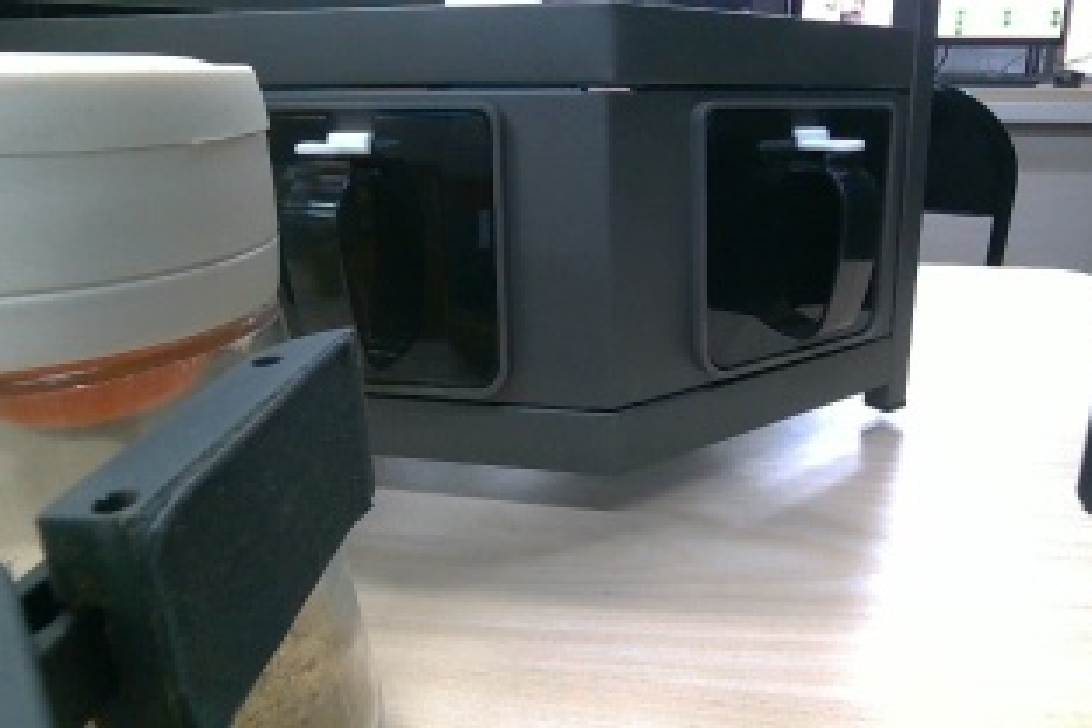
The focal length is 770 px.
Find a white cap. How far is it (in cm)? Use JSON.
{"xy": [96, 222], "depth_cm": 9.0}
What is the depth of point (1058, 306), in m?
0.471
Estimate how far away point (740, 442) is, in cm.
29.2
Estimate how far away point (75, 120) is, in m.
0.086
